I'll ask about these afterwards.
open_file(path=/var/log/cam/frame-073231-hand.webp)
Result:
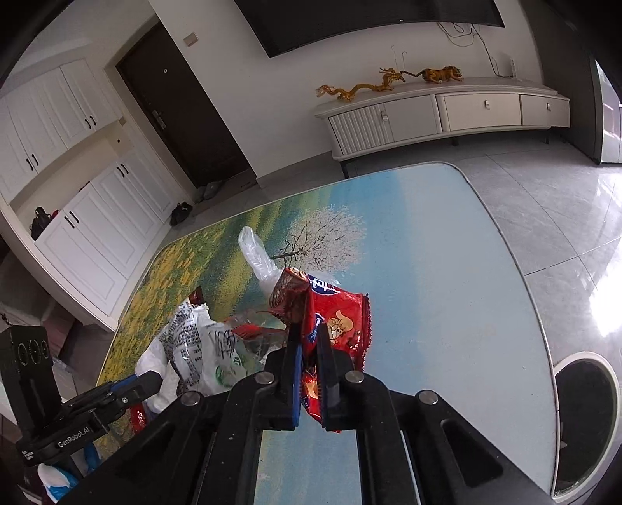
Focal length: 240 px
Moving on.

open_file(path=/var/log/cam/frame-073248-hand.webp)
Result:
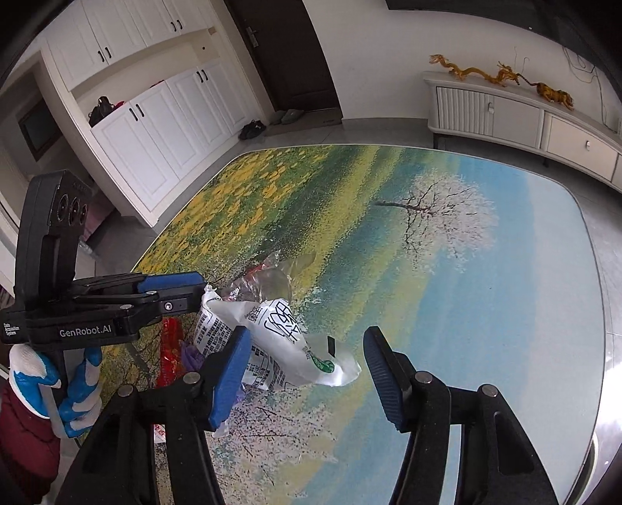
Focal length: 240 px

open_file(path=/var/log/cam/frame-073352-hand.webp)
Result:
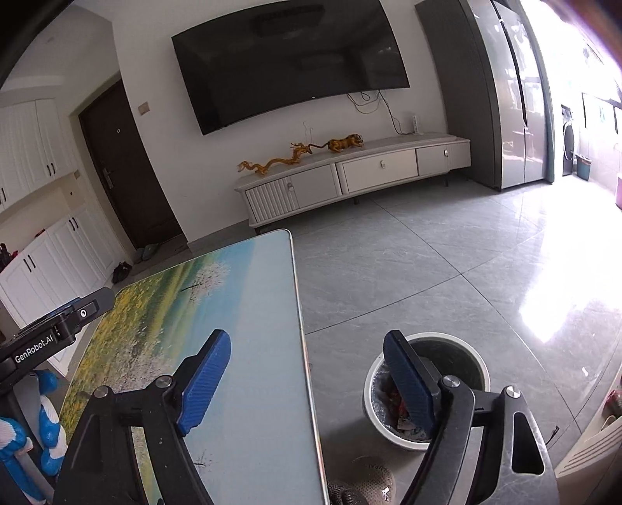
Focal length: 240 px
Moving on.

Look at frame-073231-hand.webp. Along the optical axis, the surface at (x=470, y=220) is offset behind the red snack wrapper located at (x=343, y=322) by 53 millimeters.
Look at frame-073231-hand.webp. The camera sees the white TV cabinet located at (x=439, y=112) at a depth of 897 millimeters.
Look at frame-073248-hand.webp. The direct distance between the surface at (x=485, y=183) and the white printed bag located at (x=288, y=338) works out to 252 millimeters.
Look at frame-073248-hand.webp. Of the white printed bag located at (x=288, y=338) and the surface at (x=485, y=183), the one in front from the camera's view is the white printed bag located at (x=288, y=338).
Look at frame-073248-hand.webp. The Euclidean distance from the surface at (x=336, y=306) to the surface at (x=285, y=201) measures 153 millimeters.
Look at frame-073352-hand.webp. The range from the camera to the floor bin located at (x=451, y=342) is 412 millimeters.
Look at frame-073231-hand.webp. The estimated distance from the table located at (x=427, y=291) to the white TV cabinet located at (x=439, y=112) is 1258 millimeters.
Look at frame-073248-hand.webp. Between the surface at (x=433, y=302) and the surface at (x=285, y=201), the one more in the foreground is the surface at (x=433, y=302).
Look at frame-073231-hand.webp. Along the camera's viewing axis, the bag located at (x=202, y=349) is 155 millimeters out.
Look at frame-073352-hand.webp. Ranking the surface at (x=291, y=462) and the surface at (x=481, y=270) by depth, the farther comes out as the surface at (x=481, y=270).
